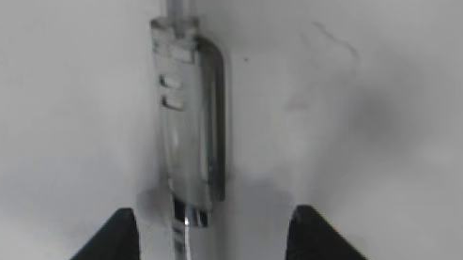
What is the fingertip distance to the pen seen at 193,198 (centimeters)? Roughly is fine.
1 cm
